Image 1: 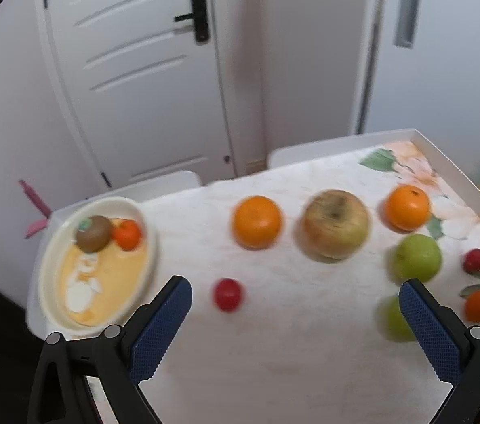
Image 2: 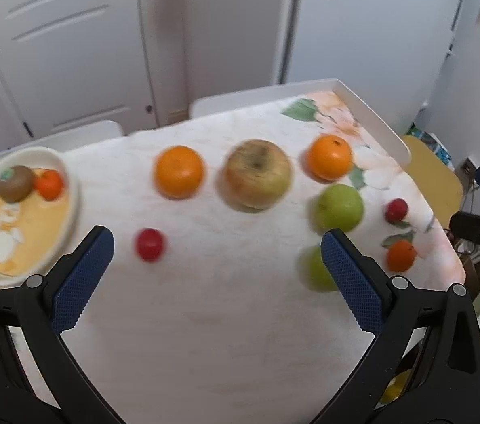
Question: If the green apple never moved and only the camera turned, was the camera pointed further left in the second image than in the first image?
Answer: no

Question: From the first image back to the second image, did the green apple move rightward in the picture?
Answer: no

